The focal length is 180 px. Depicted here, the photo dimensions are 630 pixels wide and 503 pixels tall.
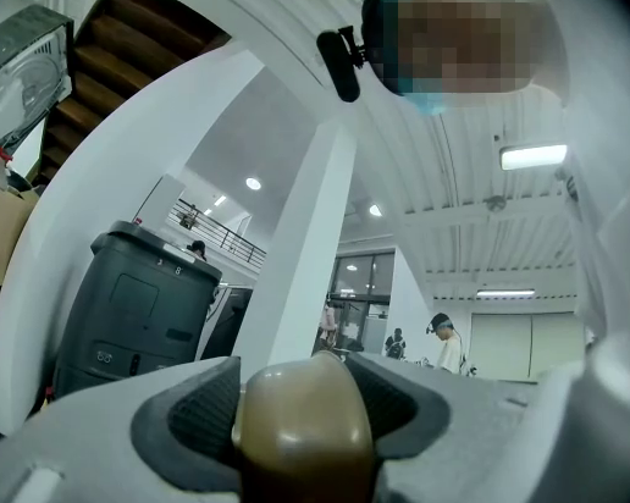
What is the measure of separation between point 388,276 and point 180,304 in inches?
257.00

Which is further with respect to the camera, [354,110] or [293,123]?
[293,123]

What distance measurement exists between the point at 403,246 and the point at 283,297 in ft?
8.374

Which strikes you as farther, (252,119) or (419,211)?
(252,119)

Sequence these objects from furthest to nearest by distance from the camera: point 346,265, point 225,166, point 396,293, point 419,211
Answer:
1. point 346,265
2. point 396,293
3. point 225,166
4. point 419,211

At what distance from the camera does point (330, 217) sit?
0.845 m

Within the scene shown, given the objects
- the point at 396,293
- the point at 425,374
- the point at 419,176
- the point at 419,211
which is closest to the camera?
the point at 425,374

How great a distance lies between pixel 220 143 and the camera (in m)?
3.914

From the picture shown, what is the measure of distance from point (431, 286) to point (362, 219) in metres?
2.938

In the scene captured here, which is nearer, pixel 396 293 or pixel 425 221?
pixel 425 221

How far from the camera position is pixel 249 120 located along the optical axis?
3352 millimetres

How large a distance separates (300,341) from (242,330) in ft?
0.832

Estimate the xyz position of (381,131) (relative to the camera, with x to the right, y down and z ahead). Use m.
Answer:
(0.618, -1.095, 1.514)

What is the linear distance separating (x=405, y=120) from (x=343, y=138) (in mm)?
775

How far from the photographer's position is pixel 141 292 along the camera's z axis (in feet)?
1.561

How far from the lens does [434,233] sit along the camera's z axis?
8.258ft

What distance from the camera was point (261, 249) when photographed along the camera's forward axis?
668.3 cm

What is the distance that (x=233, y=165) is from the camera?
452.2 cm

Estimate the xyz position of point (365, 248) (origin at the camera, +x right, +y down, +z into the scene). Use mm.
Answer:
(1880, -126, 6803)

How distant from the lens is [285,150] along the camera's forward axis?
397.3 cm

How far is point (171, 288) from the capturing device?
22.62 inches

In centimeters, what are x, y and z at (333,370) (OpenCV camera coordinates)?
(1.2, 6.7, 9.3)

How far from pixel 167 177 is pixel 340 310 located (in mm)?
6545
